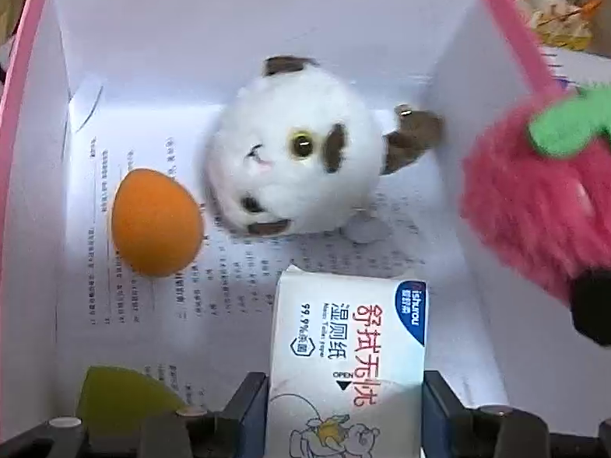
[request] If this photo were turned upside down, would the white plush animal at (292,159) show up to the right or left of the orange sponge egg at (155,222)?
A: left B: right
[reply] A
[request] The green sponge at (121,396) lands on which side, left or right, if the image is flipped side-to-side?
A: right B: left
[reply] A
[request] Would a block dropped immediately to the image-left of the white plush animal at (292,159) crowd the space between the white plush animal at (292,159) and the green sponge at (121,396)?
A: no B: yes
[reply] B
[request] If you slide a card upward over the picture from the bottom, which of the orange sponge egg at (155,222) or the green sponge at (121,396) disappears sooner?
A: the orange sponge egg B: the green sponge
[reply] B
